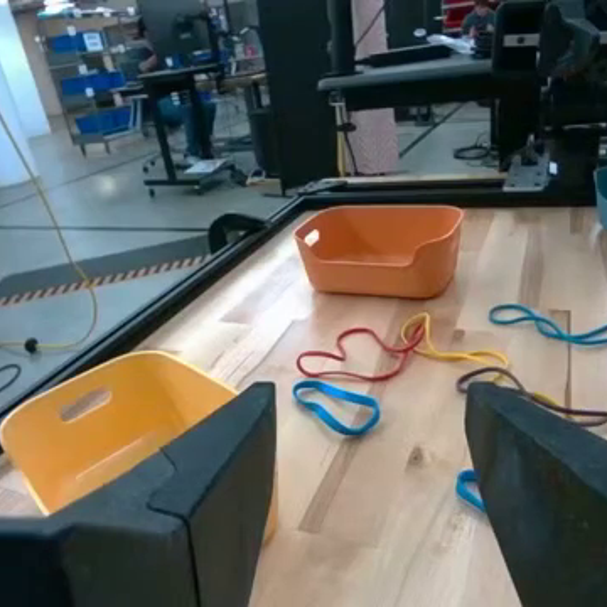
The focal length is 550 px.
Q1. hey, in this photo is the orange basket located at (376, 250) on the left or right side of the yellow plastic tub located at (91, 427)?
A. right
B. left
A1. A

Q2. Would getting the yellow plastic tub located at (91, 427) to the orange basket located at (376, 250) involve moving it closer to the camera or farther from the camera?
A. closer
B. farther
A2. B

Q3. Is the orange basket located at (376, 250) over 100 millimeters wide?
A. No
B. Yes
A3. B

